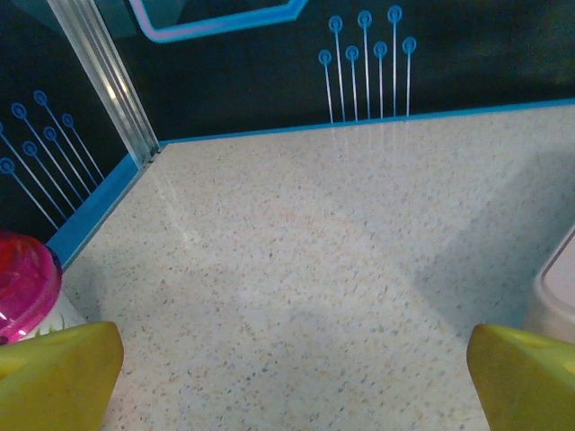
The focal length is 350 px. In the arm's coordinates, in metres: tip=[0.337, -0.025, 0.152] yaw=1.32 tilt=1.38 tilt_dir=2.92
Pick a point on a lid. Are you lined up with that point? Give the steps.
Lid: at (30, 269)
Where the gripper would land, going straight down: below the picture
Error right in the picture ≈ -0.166 m
Error up in the picture ≈ 0.088 m
Picture right, in the arm's axes = (cos(yaw), sin(yaw)) = (cos(1.32), sin(1.32)) = (0.248, 0.969)
Picture up, in the arm's axes = (-sin(yaw), cos(yaw)) = (-0.969, 0.248)
Move = error right * picture right + error up * picture up = -0.166 * (0.248, 0.969) + 0.088 * (-0.969, 0.248) = (-0.126, -0.139) m
New position = tip + move = (0.337, -0.025) + (-0.126, -0.139) = (0.211, -0.164) m
Length of the move = sqrt((-0.126)^2 + (-0.139)^2) = 0.188 m
Lined up (within 0.02 m)? 0.188 >= 0.02, so no
